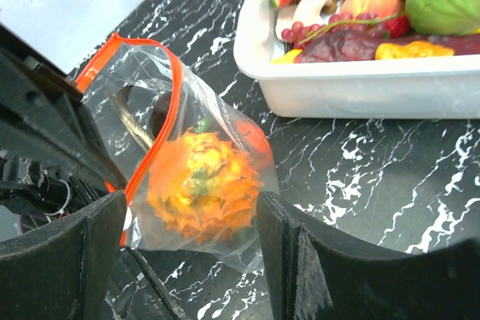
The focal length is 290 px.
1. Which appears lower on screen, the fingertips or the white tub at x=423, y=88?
the fingertips
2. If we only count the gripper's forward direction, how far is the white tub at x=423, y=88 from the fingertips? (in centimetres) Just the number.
17
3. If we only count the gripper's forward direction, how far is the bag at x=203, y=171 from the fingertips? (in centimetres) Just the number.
6
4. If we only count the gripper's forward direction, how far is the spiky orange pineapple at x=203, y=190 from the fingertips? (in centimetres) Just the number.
5
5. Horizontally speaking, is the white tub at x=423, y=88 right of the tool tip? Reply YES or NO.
YES
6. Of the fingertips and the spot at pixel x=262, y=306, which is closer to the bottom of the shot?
the spot at pixel x=262, y=306
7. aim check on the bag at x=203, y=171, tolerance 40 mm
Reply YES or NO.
NO
